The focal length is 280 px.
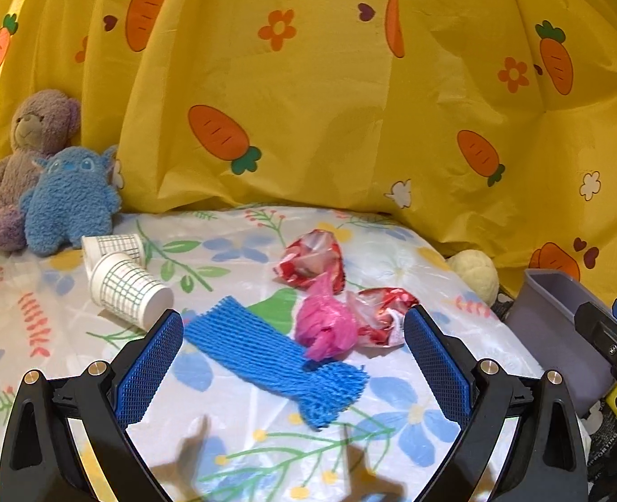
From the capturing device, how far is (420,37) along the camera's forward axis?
1.276 feet

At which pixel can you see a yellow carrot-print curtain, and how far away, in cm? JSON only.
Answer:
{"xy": [342, 85], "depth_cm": 36.5}

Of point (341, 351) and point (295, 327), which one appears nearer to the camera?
point (341, 351)

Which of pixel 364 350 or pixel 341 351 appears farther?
pixel 364 350

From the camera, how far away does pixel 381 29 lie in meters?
0.30

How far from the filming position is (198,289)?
1.022 ft

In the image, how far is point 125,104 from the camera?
1.183ft

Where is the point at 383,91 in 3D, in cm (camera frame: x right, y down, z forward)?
(11.7, -24.0, 35.4)

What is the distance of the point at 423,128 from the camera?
18.34 inches

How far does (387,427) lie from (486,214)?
59.8 centimetres

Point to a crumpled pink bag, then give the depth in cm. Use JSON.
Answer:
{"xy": [326, 325], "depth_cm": 23.3}

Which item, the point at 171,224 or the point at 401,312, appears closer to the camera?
the point at 401,312

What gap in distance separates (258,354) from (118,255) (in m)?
0.18

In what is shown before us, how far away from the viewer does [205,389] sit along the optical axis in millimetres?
197

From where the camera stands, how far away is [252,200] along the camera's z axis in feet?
1.72

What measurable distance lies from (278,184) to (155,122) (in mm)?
252

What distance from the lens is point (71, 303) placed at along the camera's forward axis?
23.1 centimetres

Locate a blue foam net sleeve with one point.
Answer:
[275,358]

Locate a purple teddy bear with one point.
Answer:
[23,161]

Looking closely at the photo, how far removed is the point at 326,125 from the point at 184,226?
0.938 ft

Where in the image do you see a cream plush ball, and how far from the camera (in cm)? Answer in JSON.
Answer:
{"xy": [479, 273], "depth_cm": 46.0}

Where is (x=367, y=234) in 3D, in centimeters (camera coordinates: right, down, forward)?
(10.1, -2.8, 46.3)

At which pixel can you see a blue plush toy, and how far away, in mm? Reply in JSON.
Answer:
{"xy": [68, 201], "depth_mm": 296}
